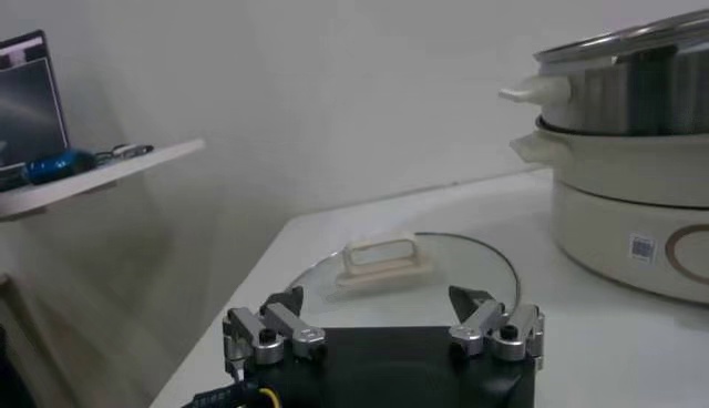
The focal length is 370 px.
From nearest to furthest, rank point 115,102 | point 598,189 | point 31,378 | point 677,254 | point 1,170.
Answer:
point 677,254 < point 598,189 < point 1,170 < point 115,102 < point 31,378

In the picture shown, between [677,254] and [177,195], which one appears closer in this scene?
[677,254]

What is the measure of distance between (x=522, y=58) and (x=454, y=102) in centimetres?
13.4

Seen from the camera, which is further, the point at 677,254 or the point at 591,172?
the point at 591,172

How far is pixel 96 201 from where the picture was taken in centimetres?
85.5

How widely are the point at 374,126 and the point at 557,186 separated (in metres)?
0.40

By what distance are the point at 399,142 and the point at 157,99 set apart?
0.51 m

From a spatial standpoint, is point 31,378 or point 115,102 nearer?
point 115,102

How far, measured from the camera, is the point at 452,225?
558 millimetres

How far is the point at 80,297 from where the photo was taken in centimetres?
96.2

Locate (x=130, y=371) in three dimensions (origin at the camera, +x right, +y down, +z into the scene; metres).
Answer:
(-0.641, 0.461, 1.033)

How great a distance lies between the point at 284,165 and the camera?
2.514 ft

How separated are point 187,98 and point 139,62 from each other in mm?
118

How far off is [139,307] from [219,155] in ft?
1.61

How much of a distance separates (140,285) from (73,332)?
11.52 inches

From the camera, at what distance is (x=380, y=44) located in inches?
26.12

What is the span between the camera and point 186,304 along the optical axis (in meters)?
0.92

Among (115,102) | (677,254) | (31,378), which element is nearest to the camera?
(677,254)

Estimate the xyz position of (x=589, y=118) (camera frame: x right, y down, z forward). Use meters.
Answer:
(0.198, -0.077, 0.305)

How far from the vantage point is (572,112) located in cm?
32.4

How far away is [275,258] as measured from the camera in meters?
0.60

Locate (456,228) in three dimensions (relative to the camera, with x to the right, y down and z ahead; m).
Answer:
(0.153, 0.028, 0.545)

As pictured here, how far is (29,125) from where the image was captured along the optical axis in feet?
2.29
